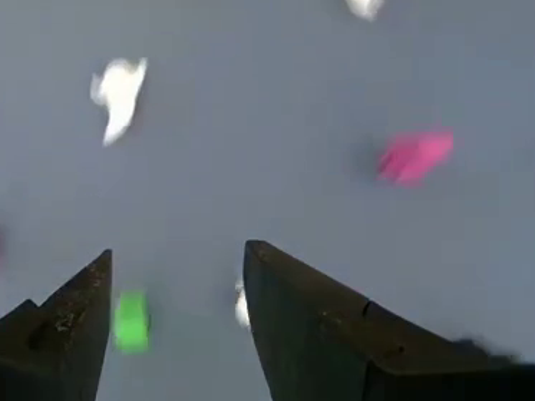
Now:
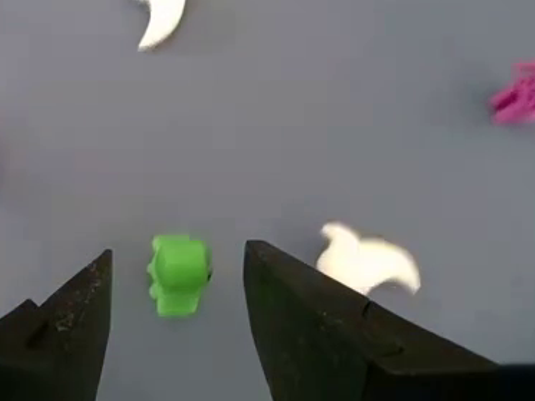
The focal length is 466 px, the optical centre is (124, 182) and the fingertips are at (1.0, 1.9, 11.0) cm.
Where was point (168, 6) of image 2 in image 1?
[122, 108]
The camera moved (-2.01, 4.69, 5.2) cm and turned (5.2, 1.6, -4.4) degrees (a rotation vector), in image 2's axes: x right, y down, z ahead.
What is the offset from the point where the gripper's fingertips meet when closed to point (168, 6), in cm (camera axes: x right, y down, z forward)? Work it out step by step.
In image 1: (122, 108)
Lens distortion: small
Without the rotation = (122, 108) rotated by (-5.2, -1.6, 4.4) degrees = (113, 150)
Parallax in y = 150 - 6 = 144 px
Pixels from centre = 150 - 182 = -32 px
Depth = (focal length * move down - pixels from centre * move ahead) / parallax = (466 * 4.69 - (-32) * 5.2) / 144 = (2185.54 - (-166.4)) / 144 = 2351.94 / 144 = 16.3 cm
Right of the camera = (x - centre x) * depth / focal length = (168 - 124) * 16.3 / 466 = 1.5 cm
Down from the camera = (y - centre y) * depth / focal length = (6 - 182) * 16.3 / 466 = -6.2 cm
Offset = (right, down, depth) - fingertips = (1.5, -6.2, 16.3) - (1.0, 1.9, 11.0) = (0.5, -8.1, 5.3) cm
Between the fingers? no
